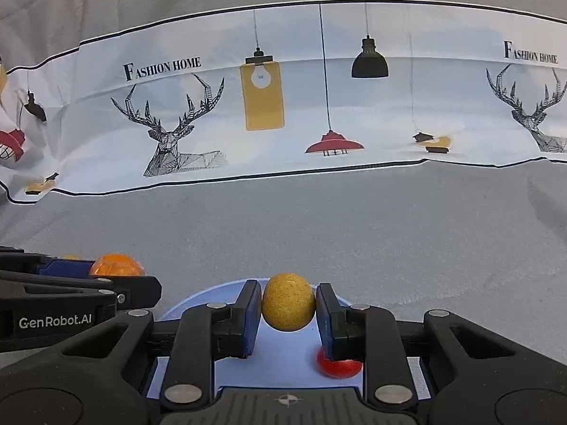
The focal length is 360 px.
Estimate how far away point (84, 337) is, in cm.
7.2
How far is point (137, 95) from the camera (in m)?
0.534
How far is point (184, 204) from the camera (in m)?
0.429
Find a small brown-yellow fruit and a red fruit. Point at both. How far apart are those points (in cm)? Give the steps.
Small brown-yellow fruit: at (288, 305), depth ≈ 13.1 cm
Red fruit: at (339, 370), depth ≈ 23.9 cm
Difference across the image ≈ 9.0 cm
Depth difference = 23.9 − 13.1 = 10.8 cm
Straight-line distance = √(difference across the image² + depth difference²) = √(9.0² + 10.8²) = 14.1 cm
